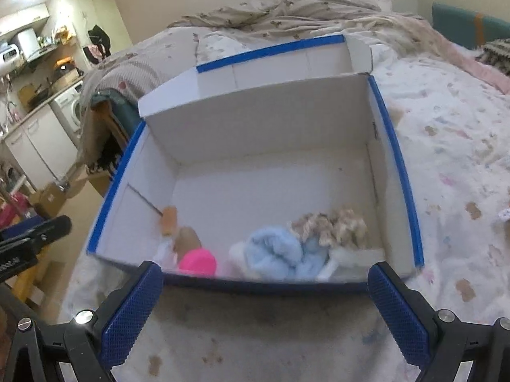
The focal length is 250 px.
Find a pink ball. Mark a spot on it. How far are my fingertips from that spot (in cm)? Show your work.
Where the fingertips would meet: at (269, 262), depth ≈ 12.9 cm
Pink ball: at (197, 263), depth ≈ 28.0 cm
Ahead = object depth − fingertip depth = 28.0 − 12.9 = 15.1 cm
Right of the fingertips ≈ -8.5 cm
Down from the fingertips ≈ 4.7 cm
Distance = √(ahead² + right² + down²) = √(15.1² + (-8.5)² + 4.7²) = 18.0 cm
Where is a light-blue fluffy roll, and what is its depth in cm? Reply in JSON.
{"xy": [277, 249], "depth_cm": 24.6}
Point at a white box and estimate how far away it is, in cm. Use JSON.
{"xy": [269, 124], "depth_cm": 33.8}
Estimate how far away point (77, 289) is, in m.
0.281
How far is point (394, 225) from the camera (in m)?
0.209
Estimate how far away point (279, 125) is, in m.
0.337
